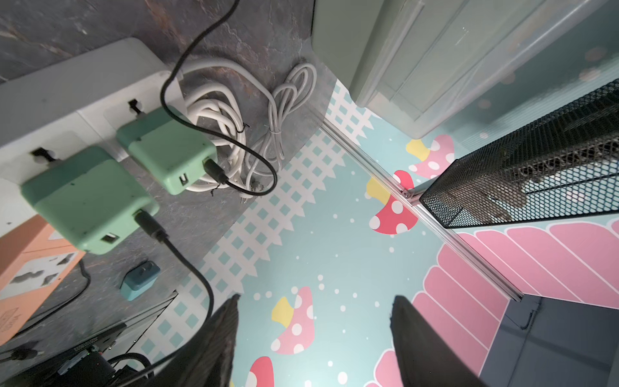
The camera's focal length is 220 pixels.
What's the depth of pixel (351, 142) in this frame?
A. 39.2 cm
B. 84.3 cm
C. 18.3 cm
B.
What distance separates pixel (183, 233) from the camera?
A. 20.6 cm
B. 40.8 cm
B.
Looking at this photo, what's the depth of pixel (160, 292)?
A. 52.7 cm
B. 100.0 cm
A.
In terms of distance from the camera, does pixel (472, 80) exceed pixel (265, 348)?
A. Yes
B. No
B.
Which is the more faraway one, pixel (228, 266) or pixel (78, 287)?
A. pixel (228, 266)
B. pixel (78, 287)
A.
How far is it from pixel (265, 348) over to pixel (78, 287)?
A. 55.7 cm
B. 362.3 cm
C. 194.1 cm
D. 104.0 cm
A.
